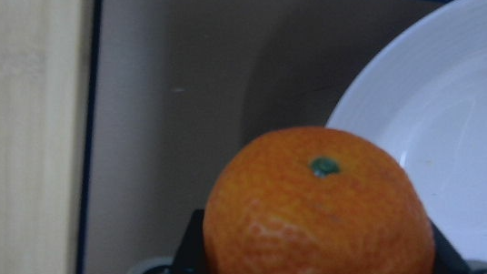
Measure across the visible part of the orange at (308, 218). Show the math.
Physical size ≈ 7.1 cm
Edge pixels: (204, 218), (427, 218)
Apparent size = 427 - 204 = 223 px
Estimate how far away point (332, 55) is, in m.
0.23
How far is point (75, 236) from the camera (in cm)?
26.3
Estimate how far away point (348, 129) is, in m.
0.21
